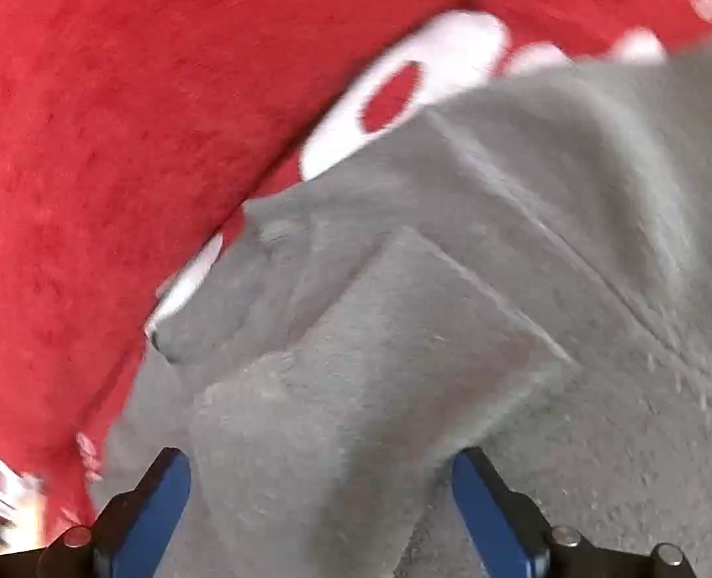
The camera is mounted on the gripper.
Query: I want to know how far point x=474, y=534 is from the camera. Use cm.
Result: Relative to the camera, point x=474, y=534 sits at a depth of 8.4 cm.
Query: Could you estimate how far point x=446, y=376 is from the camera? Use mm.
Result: Seen from the camera, point x=446, y=376 lies at a depth of 131 mm.
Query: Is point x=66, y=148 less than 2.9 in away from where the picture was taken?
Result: No.
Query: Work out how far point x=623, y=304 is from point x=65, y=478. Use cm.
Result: The segment joining point x=623, y=304 and point x=65, y=478 has a length of 62.1 cm.
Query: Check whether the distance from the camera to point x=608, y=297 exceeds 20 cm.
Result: No.
